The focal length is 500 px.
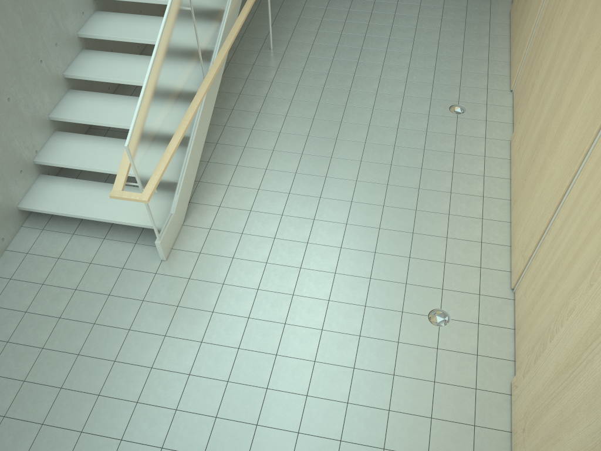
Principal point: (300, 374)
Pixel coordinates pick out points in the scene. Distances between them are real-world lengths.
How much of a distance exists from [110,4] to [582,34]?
198 inches

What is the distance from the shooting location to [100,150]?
498 centimetres

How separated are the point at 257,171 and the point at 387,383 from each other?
2.83 metres

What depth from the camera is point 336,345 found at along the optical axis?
4154 millimetres

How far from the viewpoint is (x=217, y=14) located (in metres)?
4.90

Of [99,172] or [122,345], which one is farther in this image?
[99,172]

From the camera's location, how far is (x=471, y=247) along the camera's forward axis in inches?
185

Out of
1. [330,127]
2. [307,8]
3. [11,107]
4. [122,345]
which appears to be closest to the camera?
[122,345]

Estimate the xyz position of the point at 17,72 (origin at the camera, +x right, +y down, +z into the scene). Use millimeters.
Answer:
(-2576, -2748, 4535)

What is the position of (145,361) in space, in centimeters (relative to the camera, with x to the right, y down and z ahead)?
(-128, -11, 410)

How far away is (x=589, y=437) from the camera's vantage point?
8.21 feet

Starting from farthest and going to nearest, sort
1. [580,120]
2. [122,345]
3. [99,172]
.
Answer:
1. [99,172]
2. [122,345]
3. [580,120]

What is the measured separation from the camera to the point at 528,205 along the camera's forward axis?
14.2 ft

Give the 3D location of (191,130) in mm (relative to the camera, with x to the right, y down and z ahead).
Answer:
(-1041, -2338, 4766)

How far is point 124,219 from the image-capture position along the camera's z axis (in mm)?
4697

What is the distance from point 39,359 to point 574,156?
432cm

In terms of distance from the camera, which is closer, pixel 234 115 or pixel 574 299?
pixel 574 299

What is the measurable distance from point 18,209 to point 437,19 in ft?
19.7

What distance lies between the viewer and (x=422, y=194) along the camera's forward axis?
16.6ft

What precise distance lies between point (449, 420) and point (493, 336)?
905 mm

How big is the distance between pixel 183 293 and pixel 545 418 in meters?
3.08

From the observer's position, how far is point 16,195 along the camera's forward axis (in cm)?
478
